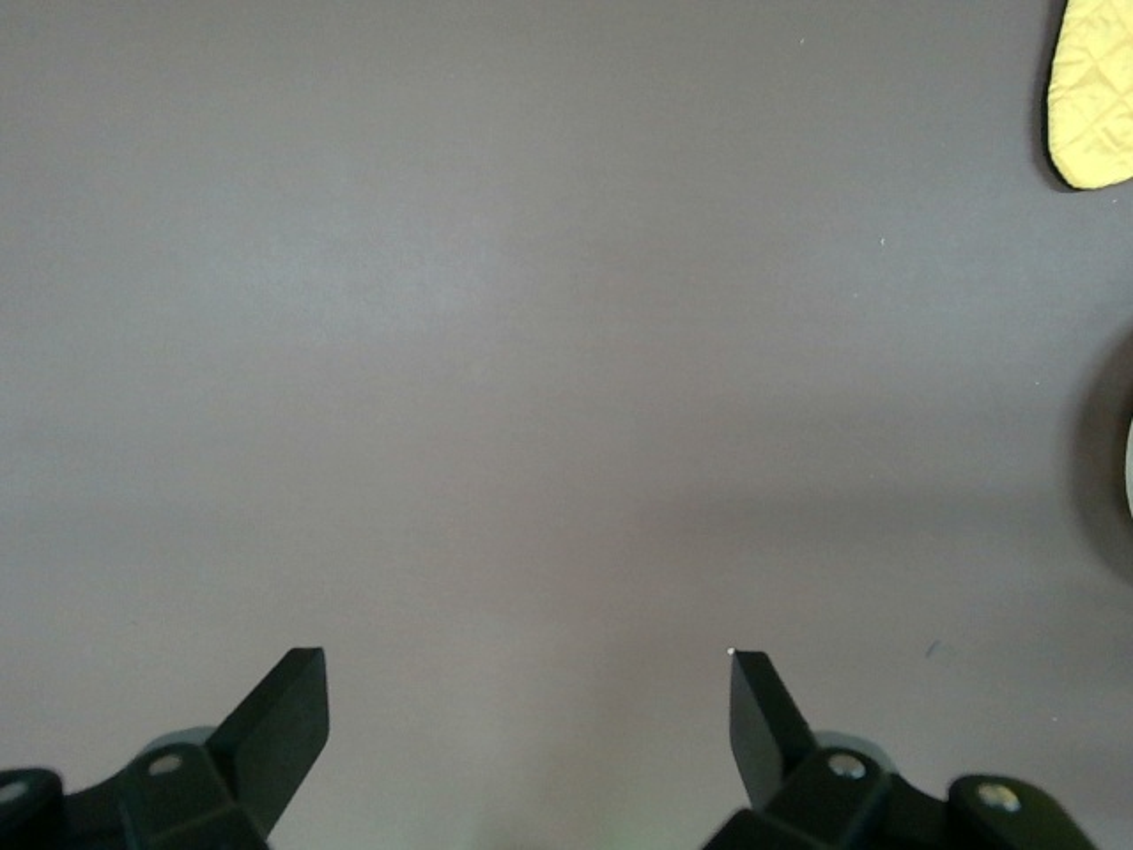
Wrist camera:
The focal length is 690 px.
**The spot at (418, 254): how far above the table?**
0.000 m

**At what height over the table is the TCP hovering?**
0.463 m

